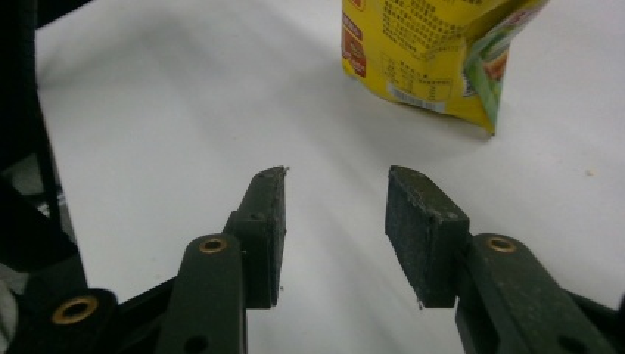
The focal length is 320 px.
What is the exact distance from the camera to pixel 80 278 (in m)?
0.235

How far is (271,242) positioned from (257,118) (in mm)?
141

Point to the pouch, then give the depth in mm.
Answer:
(429, 61), 129 mm

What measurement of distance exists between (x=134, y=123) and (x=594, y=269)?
268mm

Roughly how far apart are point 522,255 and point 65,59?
14.63 inches

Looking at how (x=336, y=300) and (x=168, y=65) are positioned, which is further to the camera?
(x=168, y=65)

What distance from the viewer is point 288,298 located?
0.143 m

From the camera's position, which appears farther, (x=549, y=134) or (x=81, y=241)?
(x=81, y=241)

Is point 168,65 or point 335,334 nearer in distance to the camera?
point 335,334

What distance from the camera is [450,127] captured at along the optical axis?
0.172m

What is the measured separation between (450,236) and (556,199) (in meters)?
0.106

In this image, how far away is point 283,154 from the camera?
186mm

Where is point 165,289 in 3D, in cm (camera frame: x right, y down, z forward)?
(-3.1, 2.4, 6.7)

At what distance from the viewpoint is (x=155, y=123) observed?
0.222m

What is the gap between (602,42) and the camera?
0.597 ft

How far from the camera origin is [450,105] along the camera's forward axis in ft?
0.519

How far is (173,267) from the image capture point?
0.535 feet

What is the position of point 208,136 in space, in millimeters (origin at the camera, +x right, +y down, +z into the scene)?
(-66, -26, 205)
